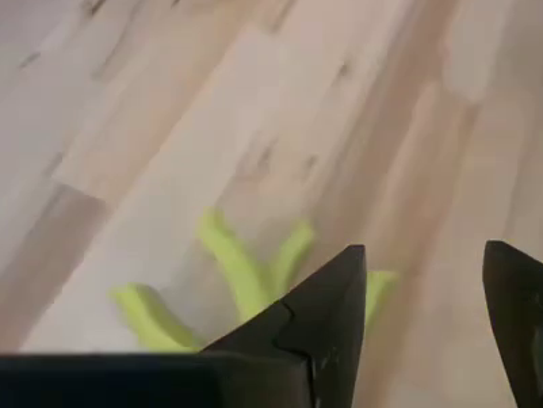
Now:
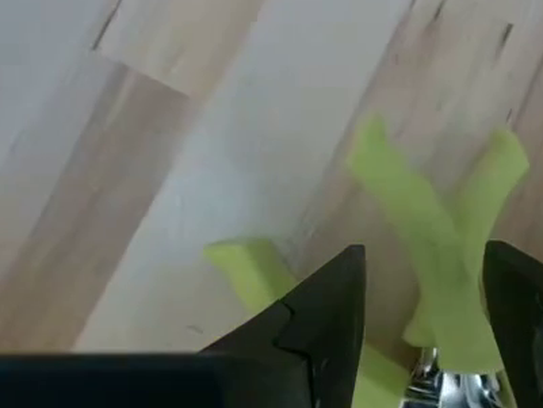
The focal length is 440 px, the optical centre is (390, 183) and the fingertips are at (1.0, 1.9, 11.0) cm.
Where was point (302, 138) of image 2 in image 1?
[177, 227]
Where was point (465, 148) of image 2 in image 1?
[280, 230]
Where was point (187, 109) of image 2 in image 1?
[104, 210]
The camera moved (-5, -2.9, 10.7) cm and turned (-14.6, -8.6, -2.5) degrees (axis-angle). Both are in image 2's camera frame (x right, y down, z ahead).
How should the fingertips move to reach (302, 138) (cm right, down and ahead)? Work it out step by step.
Same point in image 1: (177, 227)
Lens distortion: small
With the camera's turn undone = (177, 227) rotated by (14.6, 8.6, 2.5) degrees = (253, 107)
Shift in x = 253 - 302 = -49 px
Pixels from centre = 253 - 390 = -137 px
Depth = (focal length × move right - pixels from centre × move ahead) / shift = (440 × (-5) - (-137) × 10.7) / (-49) = (-2200 - (-1465.9)) / (-49) = -734.1 / (-49) = 15.0 cm
Right of the camera = (x - centre x) × depth / focal length = (302 - 390) × 15.0 / 440 = -3.0 cm
Down from the camera = (y - centre y) × depth / focal length = (138 - 183) × 15.0 / 440 = -1.5 cm
From the fingertips = (right, down, depth) - fingertips = (-3.0, -1.5, 15.0) - (1.0, 1.9, 11.0) = (-4.0, -3.4, 4.0) cm
Would closing now pinch that exact spot? no
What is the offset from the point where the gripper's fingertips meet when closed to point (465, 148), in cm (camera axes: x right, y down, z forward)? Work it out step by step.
Same point in image 1: (280, 230)
Lens distortion: small
With the camera's turn undone = (280, 230) rotated by (14.6, 8.6, 2.5) degrees = (349, 114)
Shift in x = 349 - 465 = -116 px
Pixels from centre = 349 - 390 = -41 px
Depth = (focal length × move right - pixels from centre × move ahead) / shift = (440 × (-5) - (-41) × 10.7) / (-116) = (-2200 - (-438.7)) / (-116) = -1761.3 / (-116) = 15.2 cm
Right of the camera = (x - centre x) × depth / focal length = (465 - 390) × 15.2 / 440 = 2.6 cm
Down from the camera = (y - centre y) × depth / focal length = (148 - 183) × 15.2 / 440 = -1.2 cm
From the fingertips = (right, down, depth) - fingertips = (2.6, -1.2, 15.2) - (1.0, 1.9, 11.0) = (1.6, -3.1, 4.2) cm
Would closing now pinch that exact spot? no
